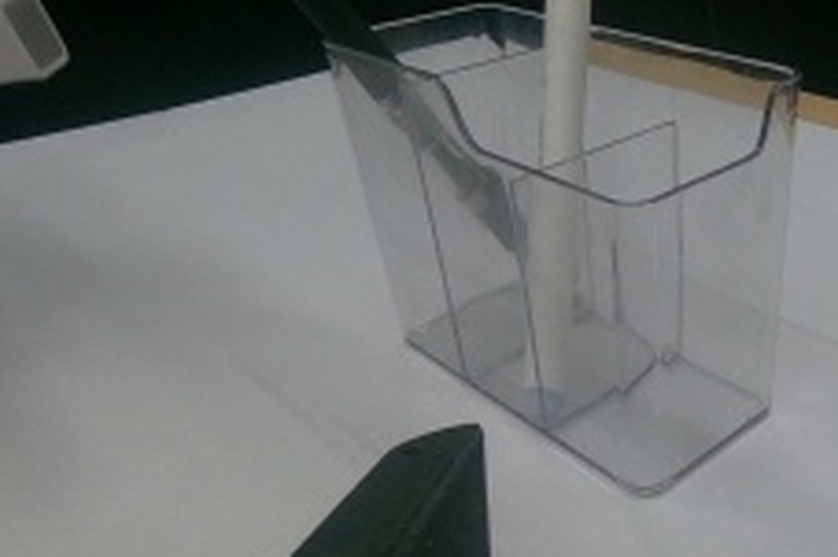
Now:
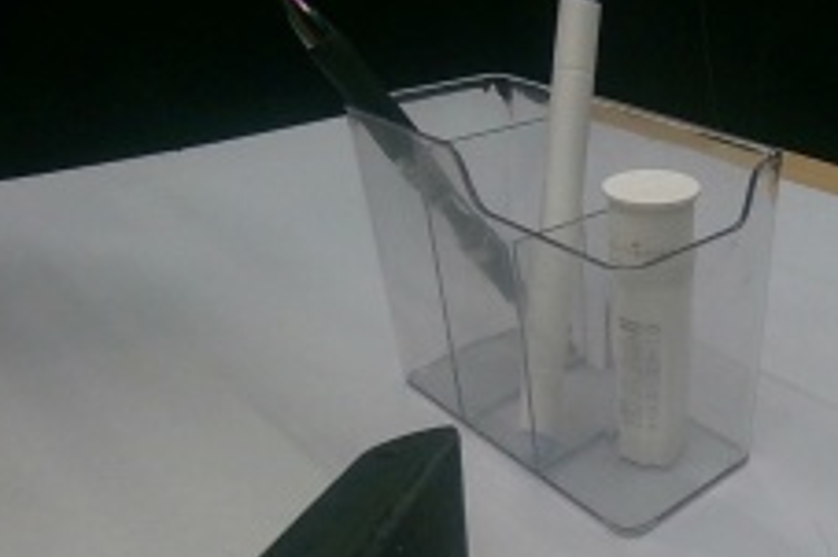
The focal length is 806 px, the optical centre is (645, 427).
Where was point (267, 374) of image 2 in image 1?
[263, 338]
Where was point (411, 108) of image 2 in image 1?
[394, 41]
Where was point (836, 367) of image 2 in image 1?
out of view
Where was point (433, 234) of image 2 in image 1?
[426, 180]
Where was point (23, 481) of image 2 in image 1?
[14, 457]
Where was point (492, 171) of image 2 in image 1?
[487, 111]
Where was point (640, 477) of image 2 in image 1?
[655, 433]
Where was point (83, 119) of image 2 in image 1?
[66, 82]
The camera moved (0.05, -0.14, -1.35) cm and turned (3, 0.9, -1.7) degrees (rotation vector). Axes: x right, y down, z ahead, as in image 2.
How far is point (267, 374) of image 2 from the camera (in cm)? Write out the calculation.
Same point in image 1: (263, 338)
Lens distortion: small
With the camera's turn undone = (263, 338) rotated by (-3, -0.9, 1.7) degrees = (251, 369)
Parallax in x = 251 - 267 = -16 px
Pixels from centre = 251 - 645 = -394 px
Depth = (focal length * move right - pixels from centre * move ahead) / parallax = (806 * 0.05 - (-394) * (-1.35)) / (-16) = (40.3 - 531.9) / (-16) = -491.6 / (-16) = 30.7 cm
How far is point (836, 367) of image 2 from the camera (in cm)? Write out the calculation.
Same point in image 1: out of view, so can't triangulate
Depth by eye: about 31.6 cm
